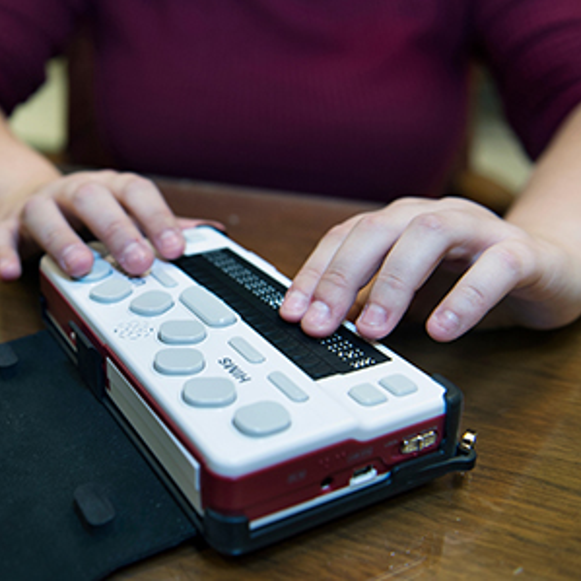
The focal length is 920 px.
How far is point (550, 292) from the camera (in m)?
0.39
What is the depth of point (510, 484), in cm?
31.5
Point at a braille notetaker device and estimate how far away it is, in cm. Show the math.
Location: (251, 395)
Opposite edges: (41, 286), (465, 469)
Apparent span = √((465 - 41)² + (469 - 286)²) = 462 px
Physical span ≈ 14.9 cm
Depth = focal length × physical span / apparent span = 920 × 14.9 / 462 = 29.7 cm
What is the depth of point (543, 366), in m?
0.38
